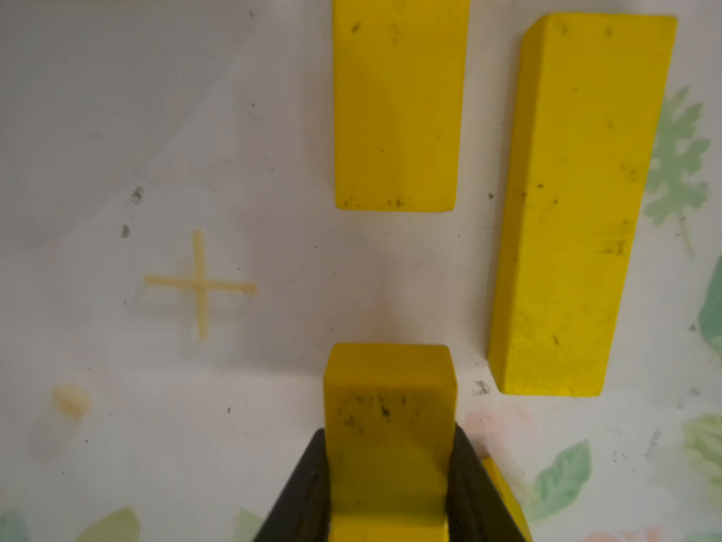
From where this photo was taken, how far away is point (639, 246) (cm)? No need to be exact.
Roughly 9 cm.

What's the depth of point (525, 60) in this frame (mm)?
78 mm.

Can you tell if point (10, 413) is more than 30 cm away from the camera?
No.

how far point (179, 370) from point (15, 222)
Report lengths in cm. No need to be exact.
6 cm

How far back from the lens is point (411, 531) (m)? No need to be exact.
0.09 m, roughly.

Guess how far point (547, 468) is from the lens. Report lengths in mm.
About 121 mm from the camera.

